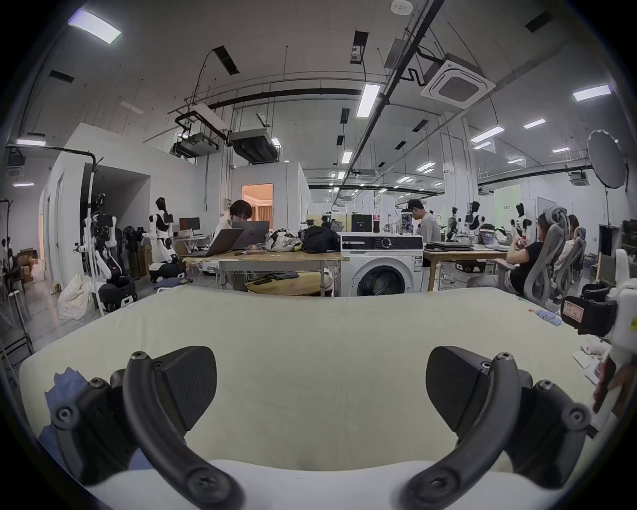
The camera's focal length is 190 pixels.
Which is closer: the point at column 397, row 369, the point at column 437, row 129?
The point at column 397, row 369.

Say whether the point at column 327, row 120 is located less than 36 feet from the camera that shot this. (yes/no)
Yes.

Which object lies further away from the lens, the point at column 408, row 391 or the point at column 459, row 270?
The point at column 459, row 270.

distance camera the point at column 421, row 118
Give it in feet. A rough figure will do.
Approximately 17 feet.

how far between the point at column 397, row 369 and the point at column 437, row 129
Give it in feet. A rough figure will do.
Approximately 23 feet.

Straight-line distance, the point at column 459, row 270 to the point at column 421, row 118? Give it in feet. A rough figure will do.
Approximately 19 feet.

